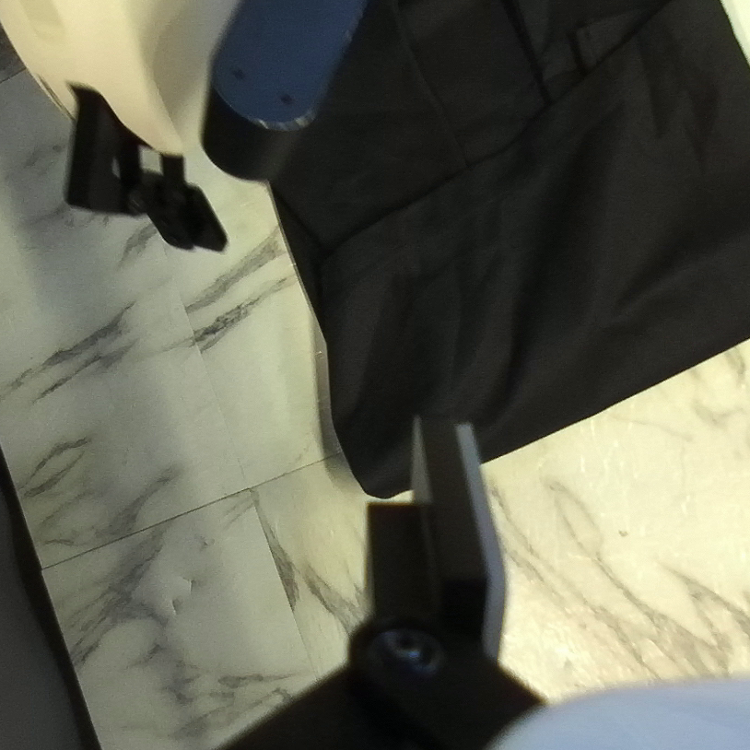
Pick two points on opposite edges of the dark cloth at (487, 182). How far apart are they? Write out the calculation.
Actual size: about 25.9 cm
Opposite edges: (299, 269), (747, 64)
Apparent size = sqrt((747 - 299)^2 + (269 - 64)^2) = 493 px
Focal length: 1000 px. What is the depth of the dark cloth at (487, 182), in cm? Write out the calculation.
Depth = focal length * actual size / apparent size = 1000 * 25.9 / 493 = 52.5 cm
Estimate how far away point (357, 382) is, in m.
0.559
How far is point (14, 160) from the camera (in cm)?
65.1
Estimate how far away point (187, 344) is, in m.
0.618
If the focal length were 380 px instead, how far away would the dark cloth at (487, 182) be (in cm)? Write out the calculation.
Depth = focal length * actual size / apparent size = 380 * 25.9 / 493 = 20.0 cm
